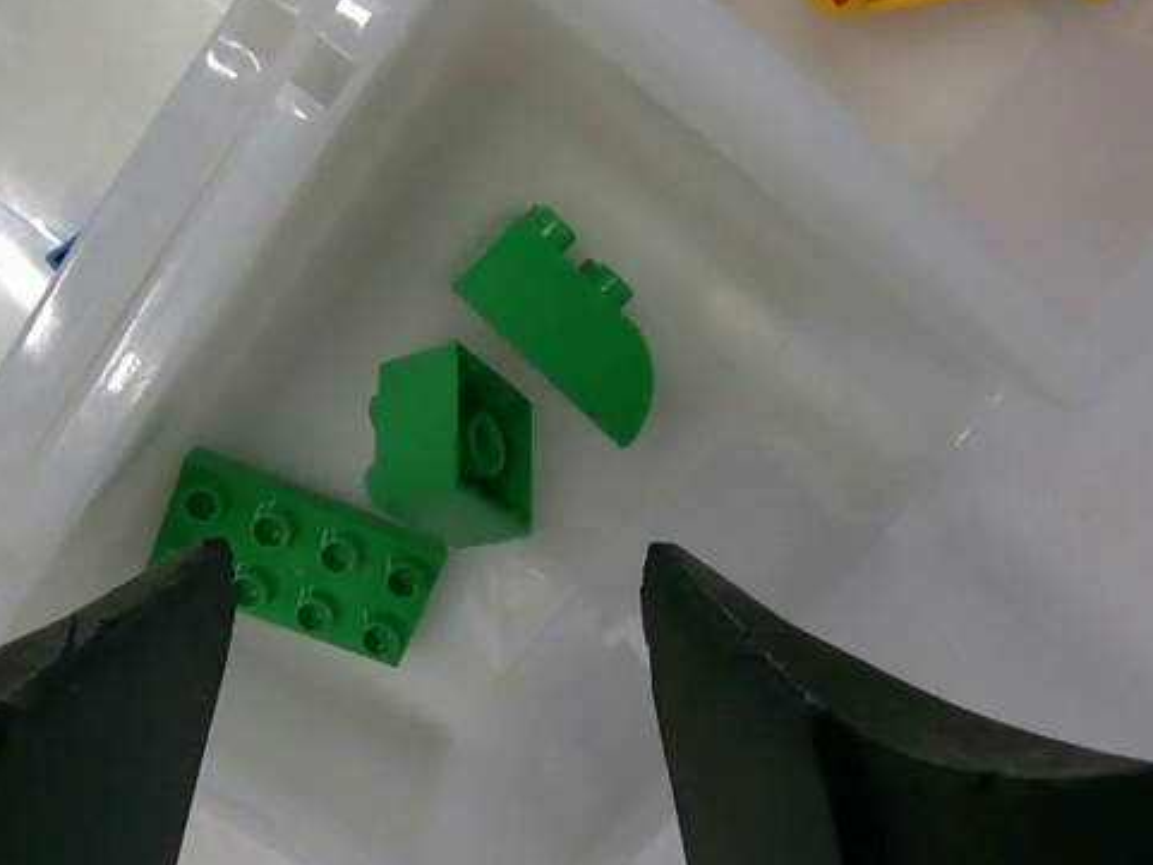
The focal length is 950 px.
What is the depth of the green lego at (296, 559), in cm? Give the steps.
Physical size ≈ 6.2 cm
Opposite edges: (168, 509), (423, 609)
Size in pixels = sqrt((423 - 168)^2 + (609 - 509)^2) = 274 px
Distance from the camera = focal length * physical size / size in pixels = 950 * 6.2 / 274 = 21.5 cm
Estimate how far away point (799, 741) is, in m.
0.080
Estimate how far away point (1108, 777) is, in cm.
4.1
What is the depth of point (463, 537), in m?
0.213
